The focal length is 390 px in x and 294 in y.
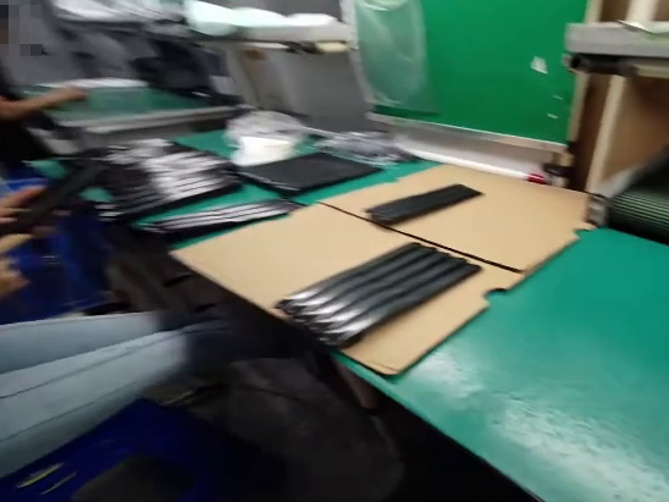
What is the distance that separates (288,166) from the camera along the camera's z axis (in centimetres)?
139.4

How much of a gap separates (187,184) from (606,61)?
92.9cm

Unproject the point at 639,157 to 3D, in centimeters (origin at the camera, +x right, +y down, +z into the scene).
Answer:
(52.2, -23.4, 57.1)

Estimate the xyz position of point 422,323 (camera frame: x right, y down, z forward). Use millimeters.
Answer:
(95, 113, 451)

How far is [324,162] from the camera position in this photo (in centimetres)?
140.2

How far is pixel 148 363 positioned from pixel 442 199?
0.662m

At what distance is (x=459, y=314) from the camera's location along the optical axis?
44.5cm

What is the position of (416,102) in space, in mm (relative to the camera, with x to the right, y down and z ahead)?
(183, -459, 932)

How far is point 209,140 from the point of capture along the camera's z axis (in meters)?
1.318

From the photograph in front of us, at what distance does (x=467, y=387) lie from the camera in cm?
36.3

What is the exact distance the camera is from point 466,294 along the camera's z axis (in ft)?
1.556

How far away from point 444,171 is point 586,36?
49.8 centimetres

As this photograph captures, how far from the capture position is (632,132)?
559 mm

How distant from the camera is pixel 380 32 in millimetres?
883

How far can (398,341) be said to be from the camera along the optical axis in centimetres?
43.5

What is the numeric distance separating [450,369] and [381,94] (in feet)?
3.021
